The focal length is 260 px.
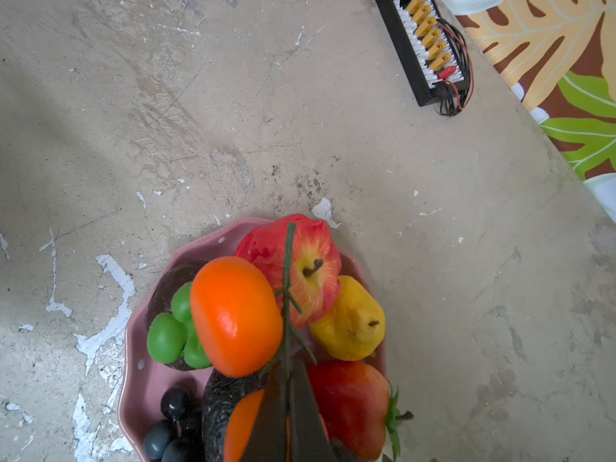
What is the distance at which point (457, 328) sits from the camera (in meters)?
0.285

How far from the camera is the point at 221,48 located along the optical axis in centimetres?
23.4

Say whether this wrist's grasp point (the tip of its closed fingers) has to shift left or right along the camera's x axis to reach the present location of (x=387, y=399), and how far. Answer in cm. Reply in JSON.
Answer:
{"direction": "right", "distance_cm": 6.2}

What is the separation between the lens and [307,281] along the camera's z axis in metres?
0.151

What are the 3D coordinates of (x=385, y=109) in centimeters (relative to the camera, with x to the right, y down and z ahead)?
(8.4, -12.4, 29.5)

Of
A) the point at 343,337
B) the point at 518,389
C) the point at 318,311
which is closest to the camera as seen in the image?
the point at 318,311

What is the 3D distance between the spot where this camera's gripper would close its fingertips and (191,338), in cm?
6.3

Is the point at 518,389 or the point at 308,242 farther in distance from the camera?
the point at 518,389

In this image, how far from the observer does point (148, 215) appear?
19.1 cm

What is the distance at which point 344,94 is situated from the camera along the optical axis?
277 millimetres

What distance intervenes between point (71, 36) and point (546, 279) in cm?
54.2

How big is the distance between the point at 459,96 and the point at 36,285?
1.447ft

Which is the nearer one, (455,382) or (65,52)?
(65,52)

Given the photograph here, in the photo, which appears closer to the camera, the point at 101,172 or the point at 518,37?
the point at 101,172

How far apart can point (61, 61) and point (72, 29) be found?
1.12 inches

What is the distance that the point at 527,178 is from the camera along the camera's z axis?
1.195 feet

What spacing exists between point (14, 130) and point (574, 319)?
0.594 m

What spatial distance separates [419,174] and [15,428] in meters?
0.383

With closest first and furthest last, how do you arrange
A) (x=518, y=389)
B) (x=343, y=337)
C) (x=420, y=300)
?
(x=343, y=337) < (x=420, y=300) < (x=518, y=389)

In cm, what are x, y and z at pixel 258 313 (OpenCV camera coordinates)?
(-1.8, 2.7, 9.0)

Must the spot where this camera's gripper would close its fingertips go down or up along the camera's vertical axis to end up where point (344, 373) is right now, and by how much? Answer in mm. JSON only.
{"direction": "down", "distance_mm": 42}

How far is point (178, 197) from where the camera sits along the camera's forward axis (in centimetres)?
20.1

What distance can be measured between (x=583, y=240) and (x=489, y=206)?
0.552 ft

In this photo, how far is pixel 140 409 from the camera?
159mm

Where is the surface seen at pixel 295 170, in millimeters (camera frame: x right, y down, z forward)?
(-13, -53, 244)

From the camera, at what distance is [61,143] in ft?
0.577

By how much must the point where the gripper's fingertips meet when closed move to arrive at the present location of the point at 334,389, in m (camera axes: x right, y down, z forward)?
(0.026, 0.048, 0.082)
